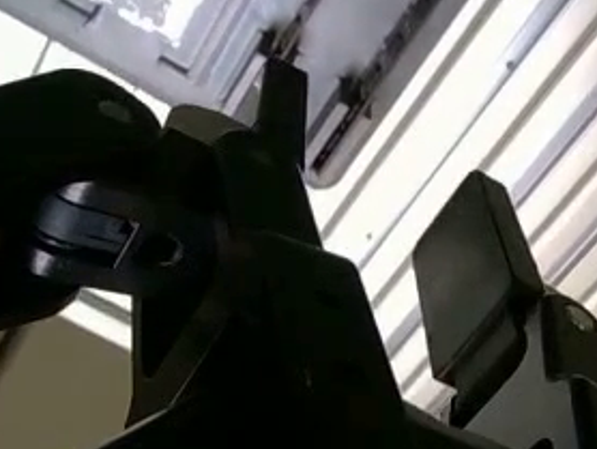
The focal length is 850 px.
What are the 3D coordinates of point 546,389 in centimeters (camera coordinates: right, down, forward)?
(3.0, 2.0, 10.3)

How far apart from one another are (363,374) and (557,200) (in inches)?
11.93

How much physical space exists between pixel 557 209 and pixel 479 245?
240 mm

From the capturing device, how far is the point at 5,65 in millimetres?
356

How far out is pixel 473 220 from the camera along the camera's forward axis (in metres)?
0.146

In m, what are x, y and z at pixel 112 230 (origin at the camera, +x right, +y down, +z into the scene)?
(-0.022, 0.001, 0.101)

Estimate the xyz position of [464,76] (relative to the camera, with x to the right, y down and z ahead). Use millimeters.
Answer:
(68, -60, 340)

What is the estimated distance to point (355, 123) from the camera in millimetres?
325

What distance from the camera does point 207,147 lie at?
11.8 centimetres

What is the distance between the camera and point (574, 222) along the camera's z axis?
36.8 centimetres

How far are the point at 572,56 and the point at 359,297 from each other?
0.270m

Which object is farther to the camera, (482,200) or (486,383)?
(482,200)

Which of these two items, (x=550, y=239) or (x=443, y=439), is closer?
(x=443, y=439)

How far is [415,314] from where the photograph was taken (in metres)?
0.403

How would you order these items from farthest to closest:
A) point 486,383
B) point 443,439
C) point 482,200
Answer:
point 482,200 > point 486,383 > point 443,439

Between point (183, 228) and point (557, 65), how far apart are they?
0.264 meters

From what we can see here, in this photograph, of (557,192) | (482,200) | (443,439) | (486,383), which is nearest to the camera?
(443,439)

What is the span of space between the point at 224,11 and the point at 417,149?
0.100 meters

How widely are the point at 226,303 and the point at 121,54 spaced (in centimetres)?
26.2

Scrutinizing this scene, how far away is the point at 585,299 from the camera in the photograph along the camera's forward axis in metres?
0.389

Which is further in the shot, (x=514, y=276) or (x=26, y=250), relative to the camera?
(x=514, y=276)

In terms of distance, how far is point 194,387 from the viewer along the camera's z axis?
0.096 meters

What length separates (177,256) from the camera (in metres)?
0.108
